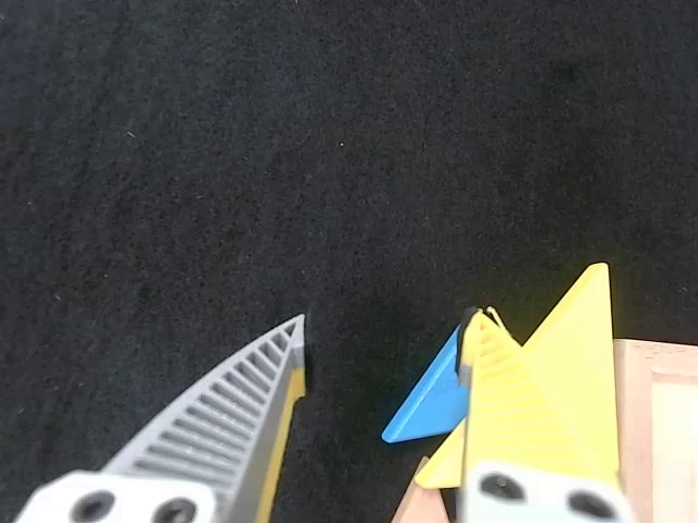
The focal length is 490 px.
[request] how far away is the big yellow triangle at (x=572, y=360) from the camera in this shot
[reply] Approx. 6.0 inches
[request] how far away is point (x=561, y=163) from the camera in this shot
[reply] Approx. 6.9 inches
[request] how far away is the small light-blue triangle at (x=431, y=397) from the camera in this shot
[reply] Approx. 6.0 inches
